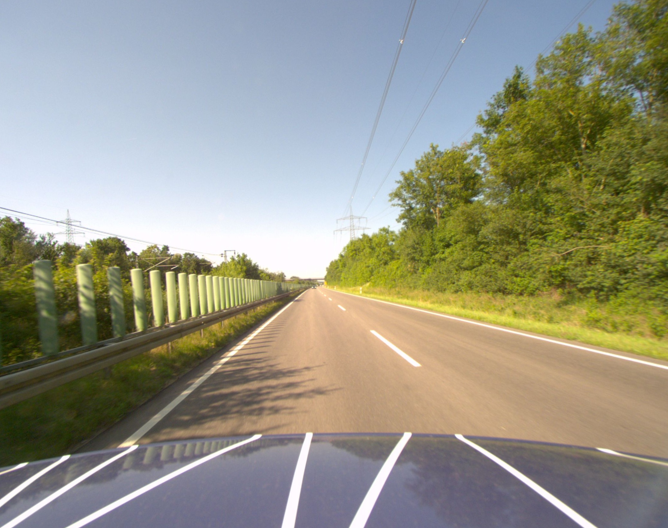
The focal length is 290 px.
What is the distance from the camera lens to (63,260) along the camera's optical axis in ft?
143

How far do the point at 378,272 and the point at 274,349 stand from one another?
4123 centimetres

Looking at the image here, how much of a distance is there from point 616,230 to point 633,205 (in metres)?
0.91

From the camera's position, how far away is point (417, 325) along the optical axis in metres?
11.1

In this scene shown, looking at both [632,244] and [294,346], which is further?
[632,244]

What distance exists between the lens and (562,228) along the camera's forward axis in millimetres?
13440

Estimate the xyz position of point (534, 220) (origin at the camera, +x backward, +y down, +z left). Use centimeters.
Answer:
(-1411, -187, -886)

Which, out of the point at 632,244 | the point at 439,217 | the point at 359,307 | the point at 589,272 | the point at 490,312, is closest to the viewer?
the point at 632,244

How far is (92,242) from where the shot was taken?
48139 millimetres

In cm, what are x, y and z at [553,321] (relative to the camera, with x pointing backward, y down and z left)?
(-1042, 199, -734)

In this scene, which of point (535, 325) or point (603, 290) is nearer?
point (603, 290)

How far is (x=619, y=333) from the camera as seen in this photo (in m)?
8.31

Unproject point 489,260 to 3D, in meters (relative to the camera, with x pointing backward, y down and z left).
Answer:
(-17.94, -0.11, -8.90)

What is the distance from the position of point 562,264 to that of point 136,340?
42.4 feet

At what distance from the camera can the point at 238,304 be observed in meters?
12.4

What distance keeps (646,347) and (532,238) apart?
8.39 metres

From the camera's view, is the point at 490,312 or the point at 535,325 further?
the point at 490,312

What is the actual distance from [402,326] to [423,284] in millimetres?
16737

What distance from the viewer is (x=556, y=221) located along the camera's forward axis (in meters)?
13.1

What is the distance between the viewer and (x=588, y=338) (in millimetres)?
7675

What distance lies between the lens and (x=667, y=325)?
7.46 m

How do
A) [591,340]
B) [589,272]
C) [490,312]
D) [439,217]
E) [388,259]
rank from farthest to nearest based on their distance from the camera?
[388,259], [439,217], [490,312], [589,272], [591,340]

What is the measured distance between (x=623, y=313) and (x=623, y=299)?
0.43 m
